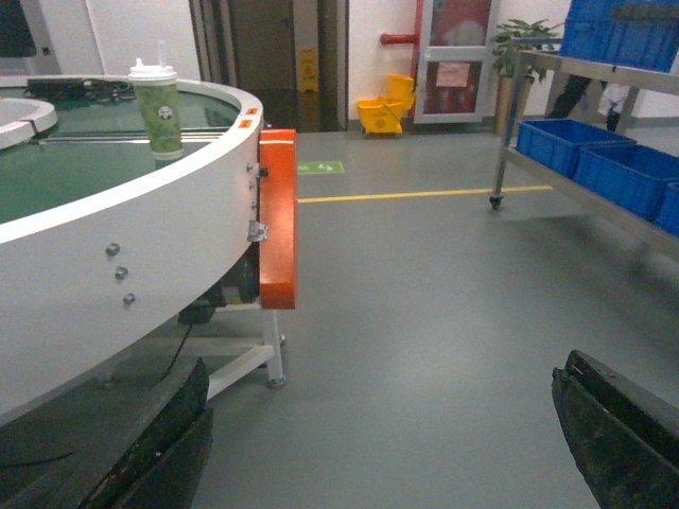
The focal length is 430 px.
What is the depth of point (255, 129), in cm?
99.6
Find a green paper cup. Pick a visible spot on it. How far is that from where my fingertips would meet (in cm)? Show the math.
Where the fingertips would meet: pixel (387, 362), depth ≈ 10.0 cm
Green paper cup: pixel (157, 106), depth ≈ 85.3 cm
Forward = object depth - fingertip depth = 85.3 - 10.0 = 75.3 cm
Right of the fingertips ≈ -39.3 cm
Down from the fingertips ≈ -34.0 cm
Distance = sqrt(forward^2 + right^2 + down^2) = sqrt(75.3^2 + (-39.3)^2 + (-34.0)^2) = 91.5 cm
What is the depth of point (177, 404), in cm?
8.5
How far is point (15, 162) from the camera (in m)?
0.89
